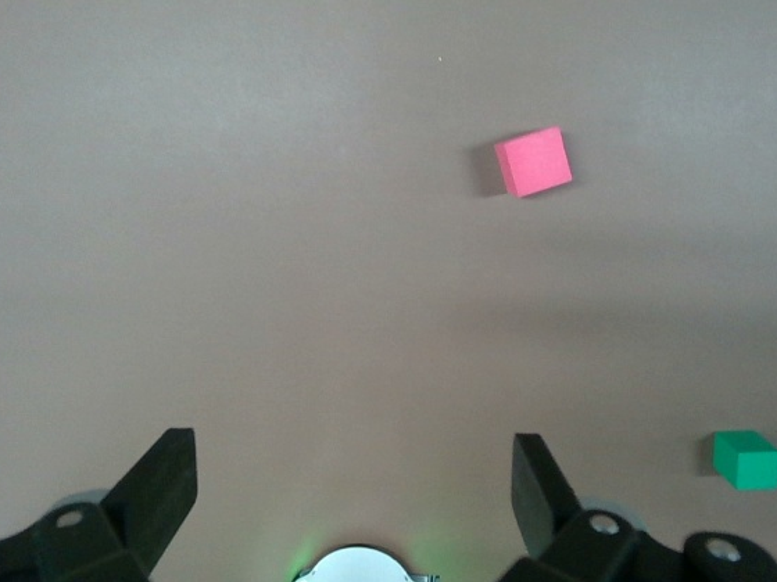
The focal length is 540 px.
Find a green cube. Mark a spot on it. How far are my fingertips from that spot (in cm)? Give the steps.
Where the fingertips would meet: at (354, 463), depth ≈ 16.4 cm
Green cube: at (747, 459), depth ≈ 63.7 cm
Forward = object depth − fingertip depth = 63.7 − 16.4 = 47.3 cm
Right of the fingertips ≈ 43.9 cm
Down from the fingertips ≈ 17.5 cm
Distance = √(forward² + right² + down²) = √(47.3² + 43.9² + 17.5²) = 66.9 cm
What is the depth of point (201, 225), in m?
0.653
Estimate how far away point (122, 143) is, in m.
0.636
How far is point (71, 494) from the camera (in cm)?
73.6
